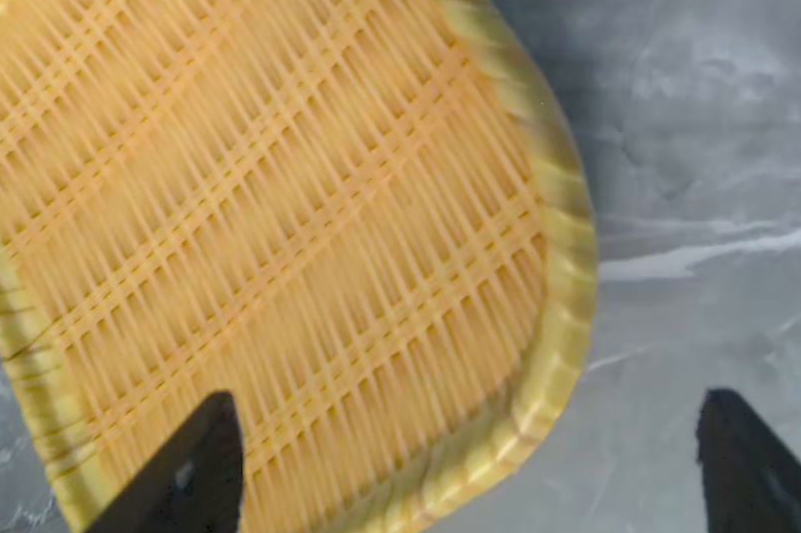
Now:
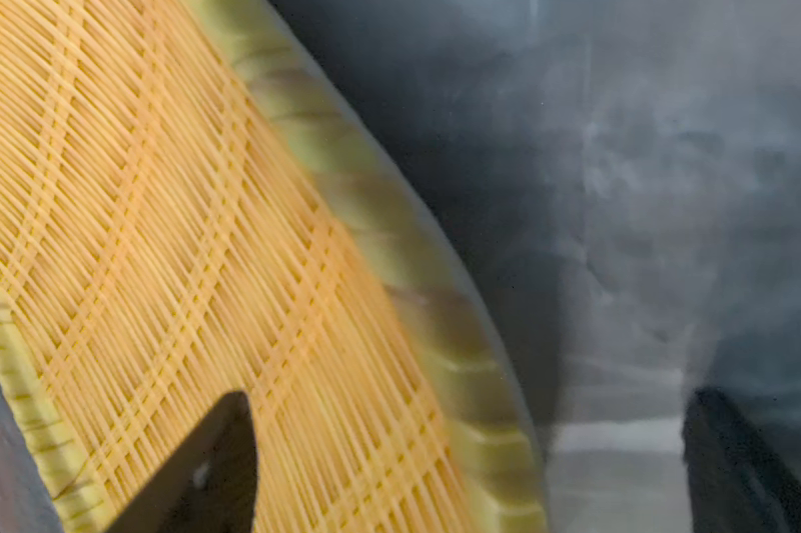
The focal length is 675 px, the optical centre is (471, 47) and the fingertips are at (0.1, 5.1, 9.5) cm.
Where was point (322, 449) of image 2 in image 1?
[356, 290]
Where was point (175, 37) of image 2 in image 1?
out of view
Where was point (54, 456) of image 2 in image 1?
[10, 321]
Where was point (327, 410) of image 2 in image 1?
[371, 256]
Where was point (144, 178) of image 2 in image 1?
[201, 62]
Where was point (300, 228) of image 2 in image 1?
[396, 100]
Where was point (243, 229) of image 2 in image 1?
[316, 107]
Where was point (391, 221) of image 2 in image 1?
[525, 78]
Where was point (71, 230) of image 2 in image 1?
[87, 104]
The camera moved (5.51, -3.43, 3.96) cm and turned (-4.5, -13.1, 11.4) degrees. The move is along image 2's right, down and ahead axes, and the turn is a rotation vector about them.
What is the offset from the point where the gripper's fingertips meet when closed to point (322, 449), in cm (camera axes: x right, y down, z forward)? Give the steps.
Same point in image 1: (356, 290)
Lens distortion: small
Corrected for the turn = (356, 290) rotated by (4.5, 13.1, -11.4) degrees = (555, 233)
Disparity in x = 555 - 322 = 233 px
Pixels from centre = 555 - 471 = 84 px
Depth = (focal length * move right - pixels from centre * move ahead) / disparity = (675 * 5.51 - 84 * 3.96) / 233 = (3719.25 - 332.64) / 233 = 3386.61 / 233 = 14.5 cm
Right of the camera: about -3.2 cm
Down from the camera: about 8.1 cm
From the fingertips = (right, down, depth) - fingertips = (-3.2, 8.1, 14.5) - (0.1, 5.1, 9.5) = (-3.3, 3.0, 5.0) cm
Is that point where the fingertips would close? no
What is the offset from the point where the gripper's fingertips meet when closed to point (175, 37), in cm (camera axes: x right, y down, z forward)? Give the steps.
Same point in image 1: out of view, so can't triangulate
Depth by eye: about 14.6 cm
Right of the camera = (x - centre x) * depth / focal length = (175 - 471) * 14.6 / 675 = -6.4 cm
Down from the camera = (y - centre y) * depth / focal length = (37 - 47) * 14.6 / 675 = -0.2 cm
From the fingertips = (right, down, depth) - fingertips = (-6.4, -0.2, 14.6) - (0.1, 5.1, 9.5) = (-6.5, -5.3, 5.1) cm
Is that point where the fingertips would close? no
